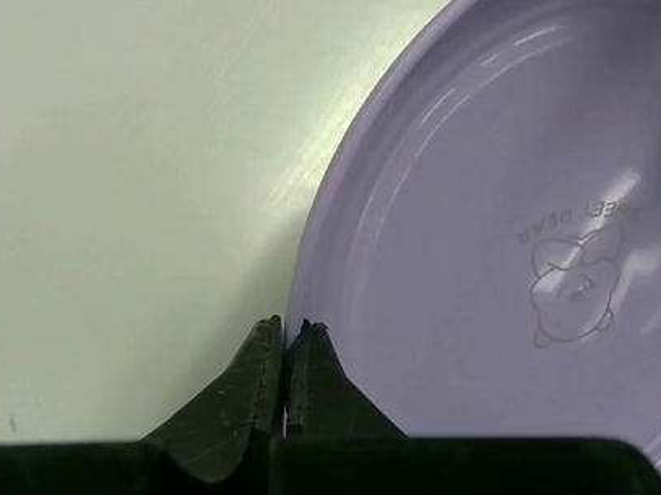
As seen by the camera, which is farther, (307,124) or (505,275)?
(307,124)

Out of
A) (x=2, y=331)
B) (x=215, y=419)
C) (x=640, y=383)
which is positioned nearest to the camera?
(x=215, y=419)

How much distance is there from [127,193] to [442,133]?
27.2 cm

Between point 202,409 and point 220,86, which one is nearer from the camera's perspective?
point 202,409

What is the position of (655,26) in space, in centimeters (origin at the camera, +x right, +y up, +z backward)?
(8.8, 6.0, -17.3)

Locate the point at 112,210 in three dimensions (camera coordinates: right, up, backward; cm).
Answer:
(-13.3, 2.3, -38.8)

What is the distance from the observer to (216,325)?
391 mm

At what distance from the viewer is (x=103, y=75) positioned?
39.0 centimetres

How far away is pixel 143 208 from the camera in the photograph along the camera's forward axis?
390 mm

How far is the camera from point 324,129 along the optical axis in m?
0.40

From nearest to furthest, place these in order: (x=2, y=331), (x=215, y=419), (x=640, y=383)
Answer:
(x=215, y=419) < (x=640, y=383) < (x=2, y=331)

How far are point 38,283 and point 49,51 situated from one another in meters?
0.14

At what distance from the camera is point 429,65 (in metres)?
0.15

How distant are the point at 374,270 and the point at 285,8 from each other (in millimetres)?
287

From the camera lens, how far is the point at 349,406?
3.67 inches

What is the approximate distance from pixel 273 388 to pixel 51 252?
322 mm

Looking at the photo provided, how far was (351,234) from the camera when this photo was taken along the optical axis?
159 mm

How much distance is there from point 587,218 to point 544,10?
2.44 inches

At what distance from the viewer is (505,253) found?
181 millimetres

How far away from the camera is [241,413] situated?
91 mm

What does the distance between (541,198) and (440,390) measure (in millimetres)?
61

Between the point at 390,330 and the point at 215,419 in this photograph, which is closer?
the point at 215,419

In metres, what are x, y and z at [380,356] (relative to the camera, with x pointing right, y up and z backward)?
(0.013, -0.029, -0.170)
